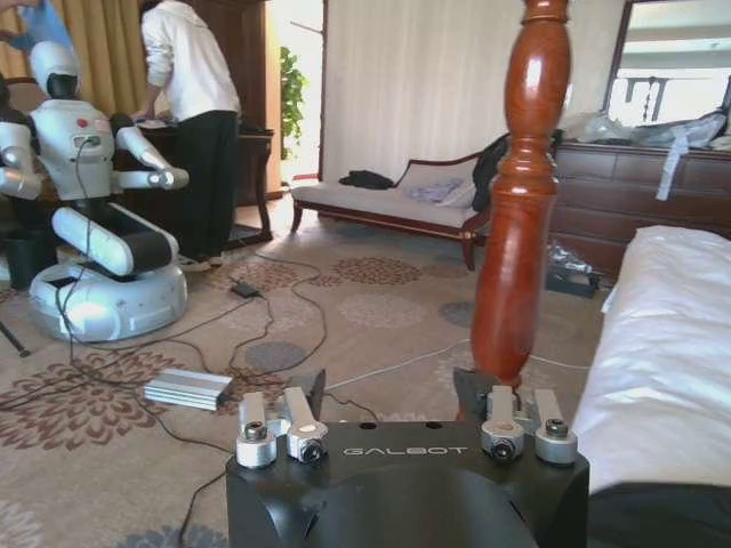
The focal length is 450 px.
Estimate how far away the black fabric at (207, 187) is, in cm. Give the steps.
Actual span ≈ 83.7 cm
Edge pixels: (207, 112), (207, 256)
Span in the image = 256 - 112 = 144 px
Distance = focal length · actual span / span in the image = 450 · 83.7 / 144 = 261.6 cm
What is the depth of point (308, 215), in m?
4.436
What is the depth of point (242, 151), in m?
3.249
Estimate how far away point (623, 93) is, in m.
2.958
